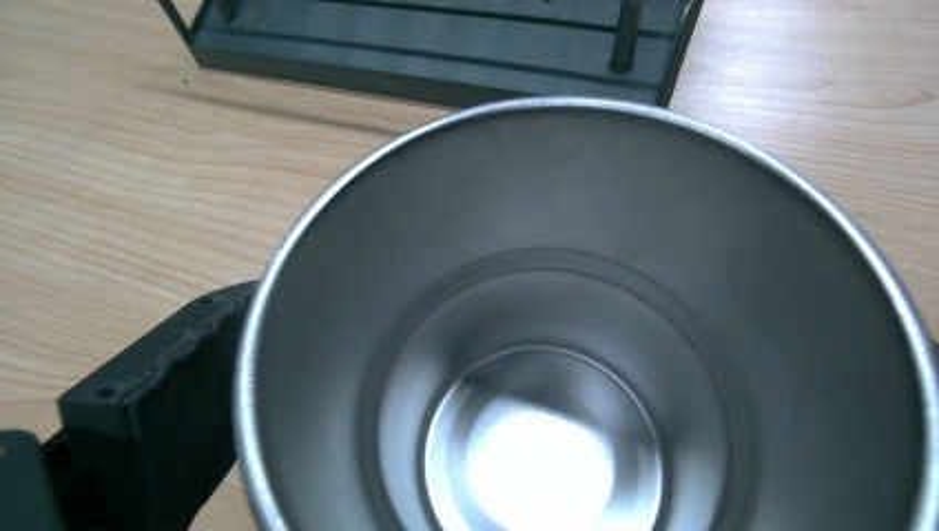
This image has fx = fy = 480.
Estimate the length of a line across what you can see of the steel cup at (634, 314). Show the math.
Actual size ≈ 6.8 cm
Endpoints: (251, 314), (915, 314)
Size in the image = 915 - 251 = 664 px
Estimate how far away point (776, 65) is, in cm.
20.0
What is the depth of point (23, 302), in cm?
17.8
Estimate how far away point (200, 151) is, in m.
0.213
